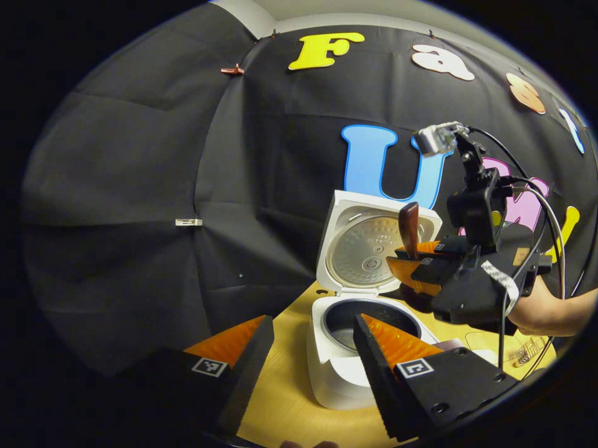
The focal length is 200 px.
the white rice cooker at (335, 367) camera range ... 17.7 centimeters
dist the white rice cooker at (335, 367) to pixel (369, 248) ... 26.7 centimeters
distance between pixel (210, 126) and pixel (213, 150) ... 11.0 centimeters
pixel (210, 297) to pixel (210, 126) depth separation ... 11.0 centimeters
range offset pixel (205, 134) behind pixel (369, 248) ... 20.3 centimeters
